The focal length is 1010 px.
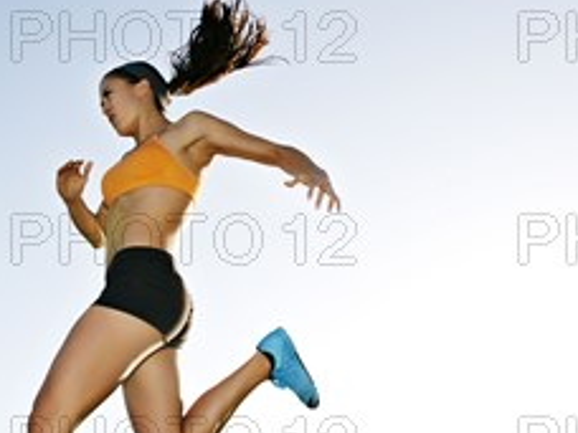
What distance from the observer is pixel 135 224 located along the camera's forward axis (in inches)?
222

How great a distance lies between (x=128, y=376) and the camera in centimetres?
554

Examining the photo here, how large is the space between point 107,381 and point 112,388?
7cm

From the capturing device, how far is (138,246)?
5578 mm

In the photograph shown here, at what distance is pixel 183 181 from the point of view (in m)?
5.74

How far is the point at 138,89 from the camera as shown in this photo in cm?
621

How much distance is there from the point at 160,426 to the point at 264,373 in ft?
2.69

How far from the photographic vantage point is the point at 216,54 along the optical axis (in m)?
6.74

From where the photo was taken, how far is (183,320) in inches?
224

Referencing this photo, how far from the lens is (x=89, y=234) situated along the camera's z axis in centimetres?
637

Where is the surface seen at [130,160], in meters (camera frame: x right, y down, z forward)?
(-0.91, -0.31, 5.80)

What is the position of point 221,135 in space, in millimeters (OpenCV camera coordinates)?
(-385, -453, 5786)

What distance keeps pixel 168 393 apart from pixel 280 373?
82 cm

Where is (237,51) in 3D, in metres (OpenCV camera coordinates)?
(-0.35, -1.07, 6.78)

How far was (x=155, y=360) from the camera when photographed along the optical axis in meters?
5.93
